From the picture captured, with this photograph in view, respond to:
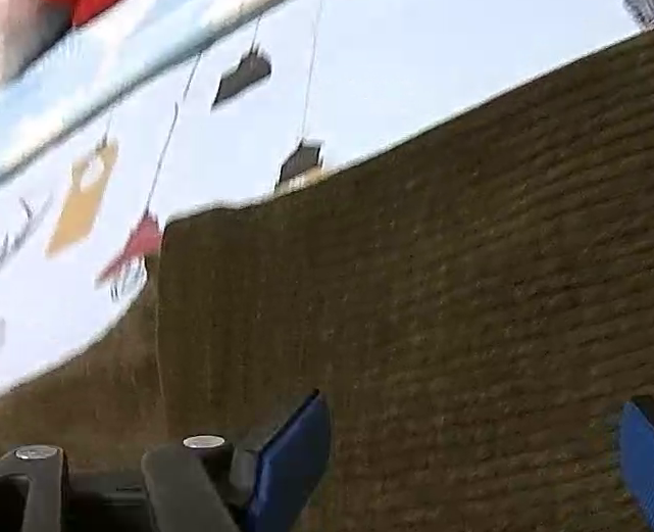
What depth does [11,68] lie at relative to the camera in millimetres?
968

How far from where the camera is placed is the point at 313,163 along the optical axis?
43.9cm

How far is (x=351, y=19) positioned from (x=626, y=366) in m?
0.391

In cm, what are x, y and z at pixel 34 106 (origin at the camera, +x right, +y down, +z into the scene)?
(-36.8, -18.8, 88.4)

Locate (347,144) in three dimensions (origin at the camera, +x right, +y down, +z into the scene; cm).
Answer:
(1.1, -6.9, 43.1)

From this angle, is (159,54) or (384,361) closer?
(384,361)

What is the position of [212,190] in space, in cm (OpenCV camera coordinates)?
(-7.5, -4.8, 49.4)

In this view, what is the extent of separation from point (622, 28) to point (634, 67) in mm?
136

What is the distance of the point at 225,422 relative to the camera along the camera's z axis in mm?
285

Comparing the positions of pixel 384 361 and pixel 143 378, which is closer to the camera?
pixel 384 361

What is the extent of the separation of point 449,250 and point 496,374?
46 millimetres

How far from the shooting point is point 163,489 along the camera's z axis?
0.290 ft

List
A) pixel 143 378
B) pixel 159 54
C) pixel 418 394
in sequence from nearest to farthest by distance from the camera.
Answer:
pixel 418 394, pixel 143 378, pixel 159 54

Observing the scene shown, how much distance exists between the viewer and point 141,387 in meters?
0.375

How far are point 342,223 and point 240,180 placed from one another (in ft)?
0.689

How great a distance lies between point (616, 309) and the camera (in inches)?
8.41

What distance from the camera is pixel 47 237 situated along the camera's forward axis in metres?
0.619

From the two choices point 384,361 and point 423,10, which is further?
point 423,10

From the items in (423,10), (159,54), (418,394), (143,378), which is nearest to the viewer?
(418,394)

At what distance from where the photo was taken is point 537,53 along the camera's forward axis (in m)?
0.378

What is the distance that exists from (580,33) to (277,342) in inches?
8.89

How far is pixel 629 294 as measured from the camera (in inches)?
8.38

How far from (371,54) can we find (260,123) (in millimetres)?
89
